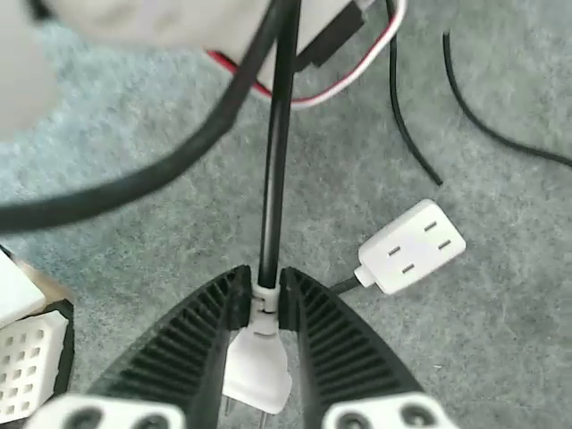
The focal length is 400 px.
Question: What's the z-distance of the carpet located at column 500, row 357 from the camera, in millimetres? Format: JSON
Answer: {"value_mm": 238}

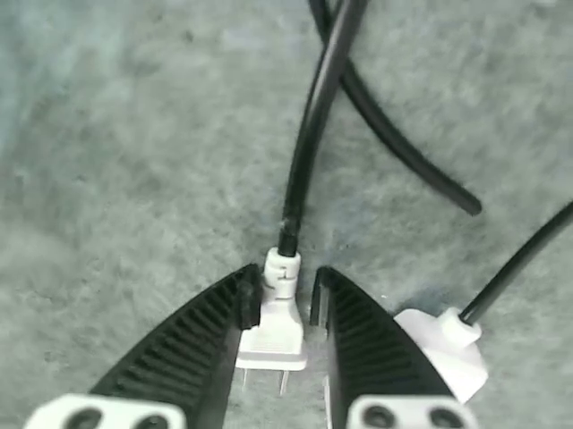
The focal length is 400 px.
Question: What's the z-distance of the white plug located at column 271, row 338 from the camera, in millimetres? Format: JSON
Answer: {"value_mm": 122}

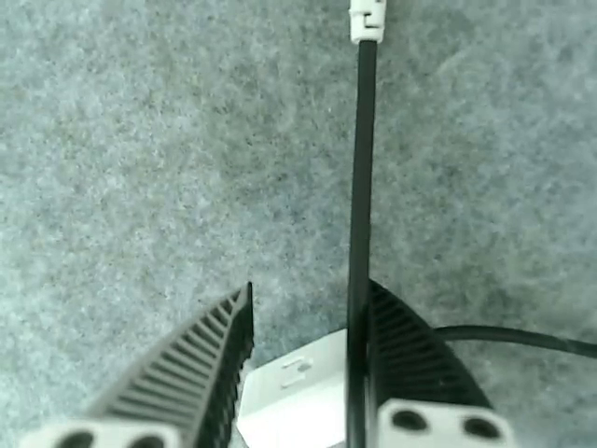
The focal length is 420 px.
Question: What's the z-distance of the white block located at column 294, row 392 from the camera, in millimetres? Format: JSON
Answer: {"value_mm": 124}

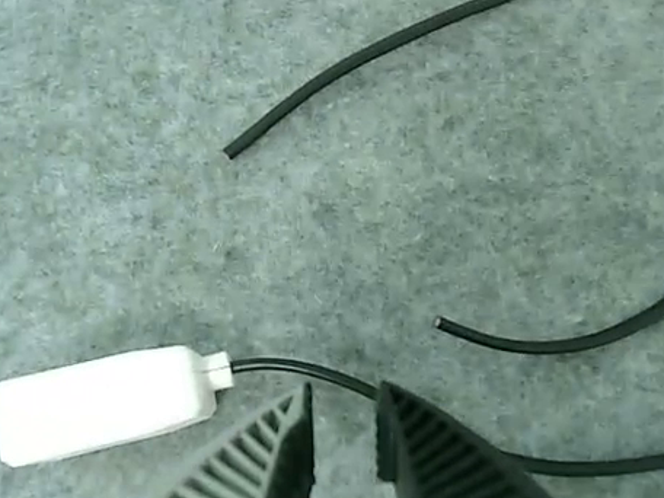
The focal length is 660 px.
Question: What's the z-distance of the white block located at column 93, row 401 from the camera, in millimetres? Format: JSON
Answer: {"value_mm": 166}

